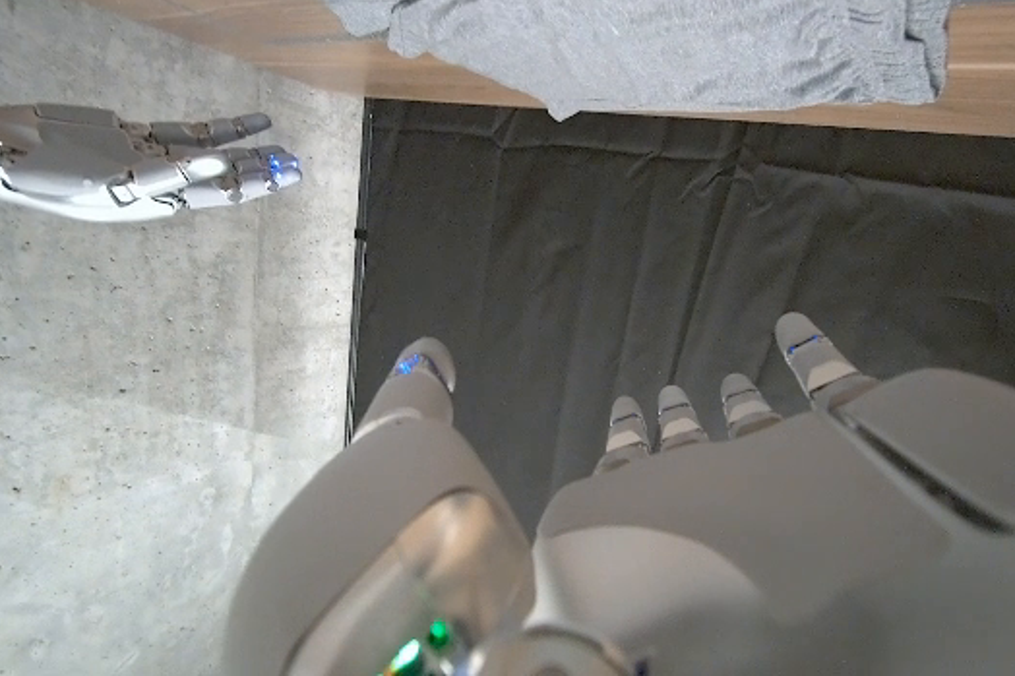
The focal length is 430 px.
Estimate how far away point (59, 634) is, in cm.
87.1
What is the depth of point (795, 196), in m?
0.530
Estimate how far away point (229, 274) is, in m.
0.924
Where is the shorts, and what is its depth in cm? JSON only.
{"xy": [671, 39], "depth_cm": 34.9}
